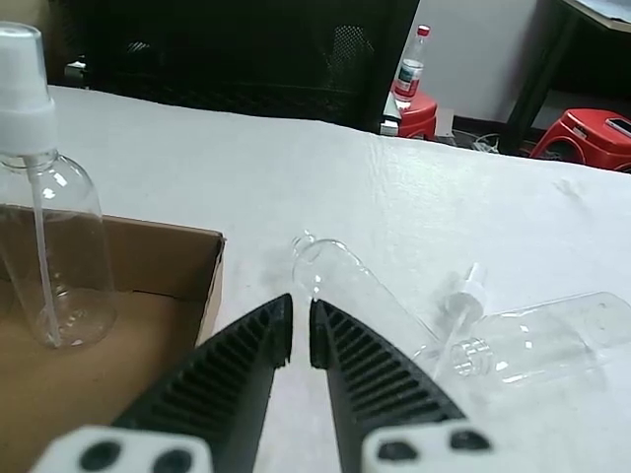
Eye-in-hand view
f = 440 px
Where along the depth axis is the spot at x=92, y=216, counting from the camera? Round it. Spell it out.
Answer:
seven inches
How far from the camera would you say the spot at x=491, y=131 is? Round it. Spell it out.
Answer:
eighty-three inches
Is the camera closer to the spot at x=509, y=340 than to the spot at x=19, y=79? Write 1 for yes and 0 for no.
Answer:
0
What is the depth value of the spot at x=394, y=202? Round it. Spell it out.
Answer:
fifteen inches
The spot at x=326, y=243 and the spot at x=588, y=90: how much farther off is the second one? Round it. Spell it out.
Answer:
sixty inches
